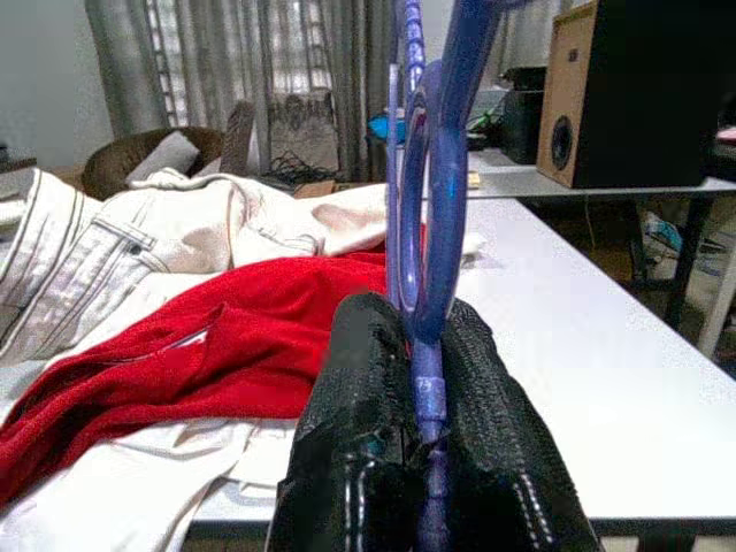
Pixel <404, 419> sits 62 millimeters from the camera.
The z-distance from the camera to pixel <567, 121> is 966 millimeters.
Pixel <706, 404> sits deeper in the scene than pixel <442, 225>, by 283 millimeters.
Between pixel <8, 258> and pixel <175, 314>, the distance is 126 millimeters.
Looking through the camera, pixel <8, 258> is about 331 millimeters away.
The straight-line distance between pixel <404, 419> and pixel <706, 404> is 388 millimeters.
